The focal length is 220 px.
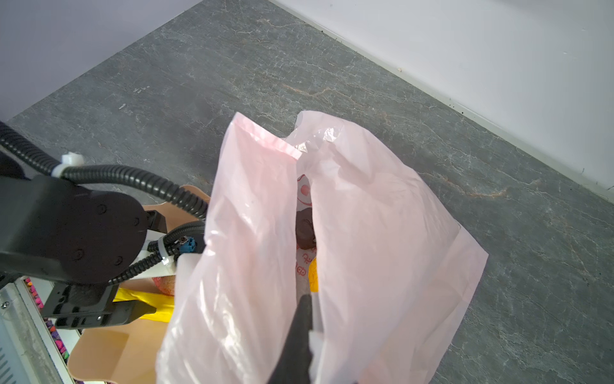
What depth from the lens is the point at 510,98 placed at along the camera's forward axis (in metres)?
0.389

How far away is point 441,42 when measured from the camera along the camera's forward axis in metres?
0.412

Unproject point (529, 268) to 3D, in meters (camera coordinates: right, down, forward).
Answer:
(0.350, 0.120, 0.339)

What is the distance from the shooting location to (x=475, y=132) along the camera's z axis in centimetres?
43.4

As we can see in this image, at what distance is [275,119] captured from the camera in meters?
0.461

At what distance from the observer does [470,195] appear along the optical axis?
386mm

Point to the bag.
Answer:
(382,233)

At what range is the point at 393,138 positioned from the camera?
1.426 ft

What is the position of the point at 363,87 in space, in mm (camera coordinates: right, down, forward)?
(126, -211, 486)

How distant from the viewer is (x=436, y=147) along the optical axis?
42.4cm

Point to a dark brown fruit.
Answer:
(304, 229)

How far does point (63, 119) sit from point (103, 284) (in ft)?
1.827

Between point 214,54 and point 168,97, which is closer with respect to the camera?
point 168,97

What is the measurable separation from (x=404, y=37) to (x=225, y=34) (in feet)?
1.459

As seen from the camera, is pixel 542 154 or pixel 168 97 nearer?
pixel 542 154

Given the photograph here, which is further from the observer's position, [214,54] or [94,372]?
[214,54]

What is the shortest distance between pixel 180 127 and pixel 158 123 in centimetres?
5.4

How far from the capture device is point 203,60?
0.535 meters

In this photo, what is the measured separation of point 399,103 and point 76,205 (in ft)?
1.675
